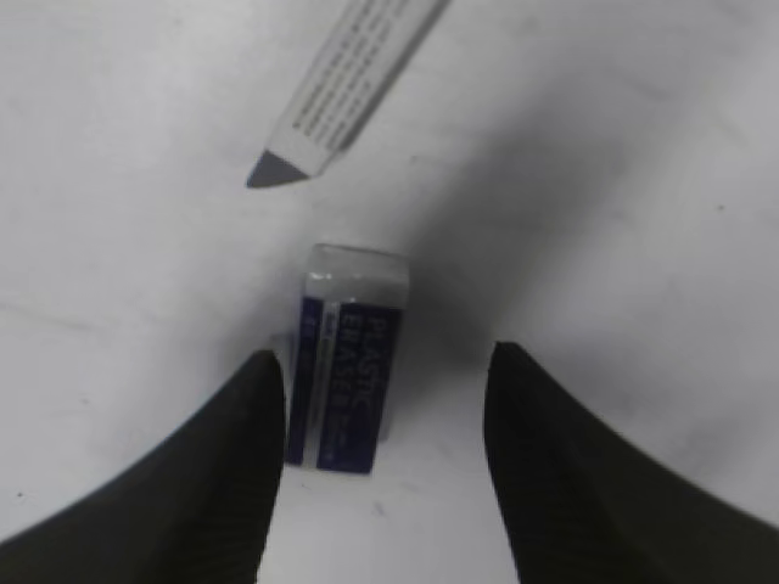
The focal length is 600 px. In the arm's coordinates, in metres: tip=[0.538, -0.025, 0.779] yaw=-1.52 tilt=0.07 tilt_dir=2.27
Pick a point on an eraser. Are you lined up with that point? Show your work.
Eraser: at (346, 372)
Where the gripper would land: (386, 389)
Error right in the image: about -0.009 m
Error up in the image: about 0.003 m
Image right, in the arm's axes = (cos(yaw), sin(yaw)) = (cos(-1.52), sin(-1.52)) = (0.051, -0.999)
Image up, in the arm's axes = (-sin(yaw), cos(yaw)) = (0.999, 0.051)
Move = error right * image right + error up * image up = -0.009 * (0.051, -0.999) + 0.003 * (0.999, 0.051) = (0.003, 0.009) m
New position = tip + move = (0.538, -0.025) + (0.003, 0.009) = (0.541, -0.016) m
Distance to move = sqrt(0.003^2 + 0.009^2) = 0.009 m
Lined up (within 0.02 m)? 0.009 < 0.02, so yes
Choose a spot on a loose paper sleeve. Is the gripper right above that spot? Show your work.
Loose paper sleeve: at (354, 79)
Where the gripper would land: (386, 389)
Error right in the image: about -0.005 m
Error up in the image: about 0.061 m
Image right, in the arm's axes = (cos(yaw), sin(yaw)) = (cos(-1.52), sin(-1.52)) = (0.051, -0.999)
Image up, in the arm's axes = (-sin(yaw), cos(yaw)) = (0.999, 0.051)
Move = error right * image right + error up * image up = -0.005 * (0.051, -0.999) + 0.061 * (0.999, 0.051) = (0.061, 0.008) m
New position = tip + move = (0.538, -0.025) + (0.061, 0.008) = (0.599, -0.017) m
Distance to move = sqrt(0.061^2 + 0.008^2) = 0.062 m
Lined up (within 0.02 m)? 0.062 >= 0.02, so no
